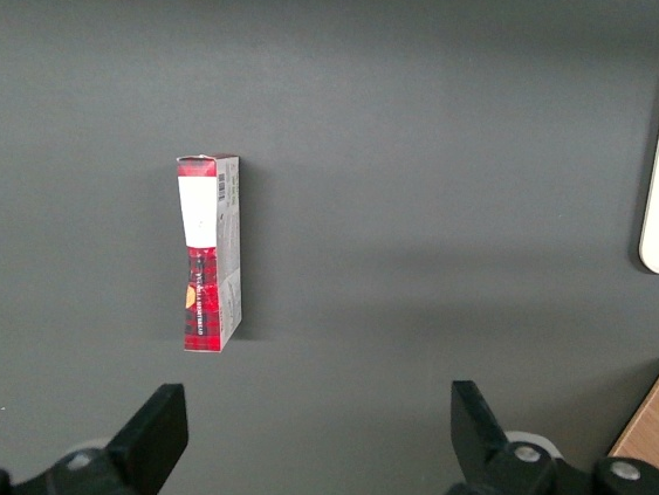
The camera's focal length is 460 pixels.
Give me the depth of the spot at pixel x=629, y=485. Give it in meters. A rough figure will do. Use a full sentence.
From the viewpoint of this photo, the spot at pixel x=629, y=485 is 0.09 meters away.
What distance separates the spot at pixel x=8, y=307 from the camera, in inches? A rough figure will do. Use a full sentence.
In camera coordinates, the spot at pixel x=8, y=307 has a depth of 22 inches.
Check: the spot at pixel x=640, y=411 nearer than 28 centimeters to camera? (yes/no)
no
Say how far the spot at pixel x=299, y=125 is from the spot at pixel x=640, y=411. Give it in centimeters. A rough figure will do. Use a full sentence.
The distance separating the spot at pixel x=299, y=125 and the spot at pixel x=640, y=411 is roughly 55 centimeters.
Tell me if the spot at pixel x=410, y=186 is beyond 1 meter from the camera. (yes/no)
no
